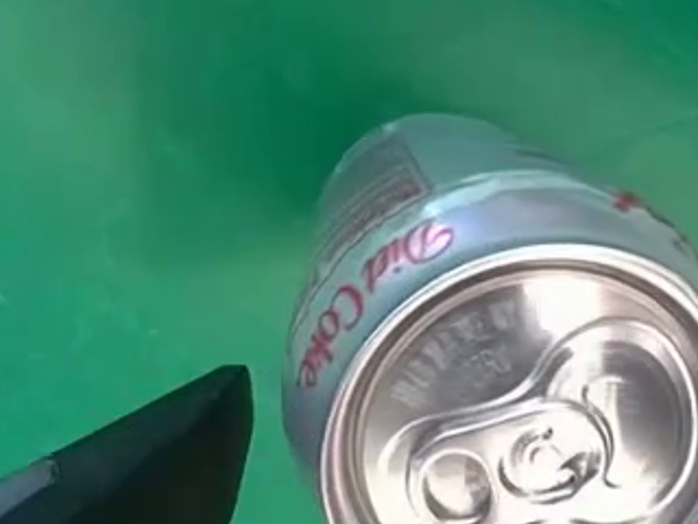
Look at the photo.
(1) what depth is pixel (73, 477) at
Report lengths in metres.
Solution: Approximately 0.073 metres
(2) does pixel (574, 7) sit further than 0.4 metres away from the lens
Solution: No
(3) Looking at this photo, what's the depth of pixel (437, 352) (metres)?
Solution: Approximately 0.094 metres
(4) Please report the distance between the lens and pixel (162, 51). Report lengths in metres.
Solution: Approximately 0.195 metres
(5) What's the camera's distance to pixel (280, 308) (metres)?
Solution: Approximately 0.213 metres
(6) Could you work out the distance between pixel (579, 103) and pixel (162, 51) (metres)?
Solution: Approximately 0.114 metres
(7) Give the depth of pixel (579, 103) relative to the camera. Report lengths in metres.
Solution: Approximately 0.197 metres
(8) Camera-to-pixel (267, 101) range (metres)?
Solution: Approximately 0.198 metres
